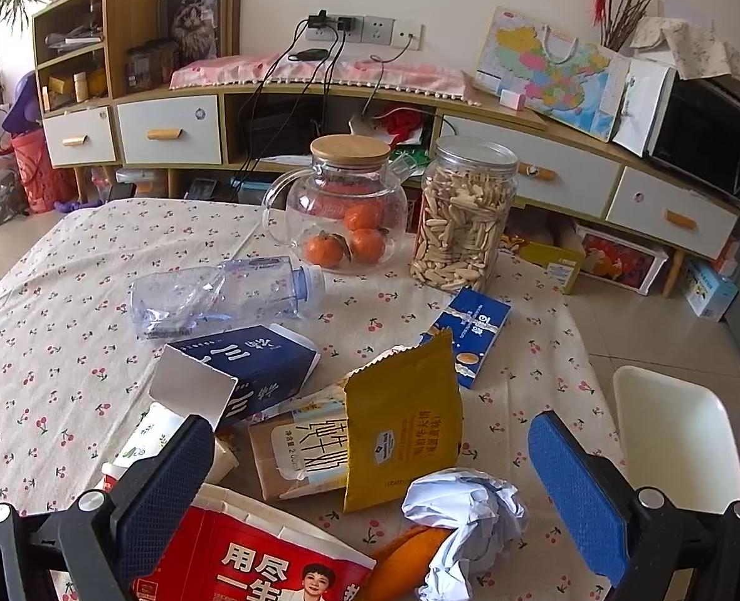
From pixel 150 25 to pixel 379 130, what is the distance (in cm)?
87.8

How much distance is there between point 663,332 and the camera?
35.44 inches

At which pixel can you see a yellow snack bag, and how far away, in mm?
(405, 430), 203 mm

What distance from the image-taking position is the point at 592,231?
971 mm

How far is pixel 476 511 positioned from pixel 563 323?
29.7 centimetres

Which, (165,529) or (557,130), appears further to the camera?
(557,130)

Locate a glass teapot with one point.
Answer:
(342, 204)

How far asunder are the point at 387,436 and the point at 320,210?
0.263 meters

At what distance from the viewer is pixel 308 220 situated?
400 millimetres

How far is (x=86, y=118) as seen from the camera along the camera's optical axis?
87.6cm

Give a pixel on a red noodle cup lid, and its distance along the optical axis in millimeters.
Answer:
[254, 586], 150 millimeters

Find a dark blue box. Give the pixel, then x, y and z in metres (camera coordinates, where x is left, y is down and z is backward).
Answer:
[248, 367], at (0.073, 0.040, -0.221)

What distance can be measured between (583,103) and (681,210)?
41.2 centimetres

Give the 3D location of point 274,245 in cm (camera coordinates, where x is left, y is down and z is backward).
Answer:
(11.4, -6.6, -45.1)

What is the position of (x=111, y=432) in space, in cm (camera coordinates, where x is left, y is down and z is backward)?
(20.4, 10.2, -24.2)

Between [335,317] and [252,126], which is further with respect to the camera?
[252,126]

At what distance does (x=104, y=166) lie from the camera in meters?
1.024

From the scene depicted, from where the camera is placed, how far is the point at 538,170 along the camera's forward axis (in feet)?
2.795

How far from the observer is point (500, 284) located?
43.1 cm

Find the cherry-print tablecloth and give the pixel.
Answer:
(35, 386)

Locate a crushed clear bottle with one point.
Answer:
[217, 298]

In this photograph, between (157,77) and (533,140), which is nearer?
(533,140)

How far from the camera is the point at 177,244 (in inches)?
17.04
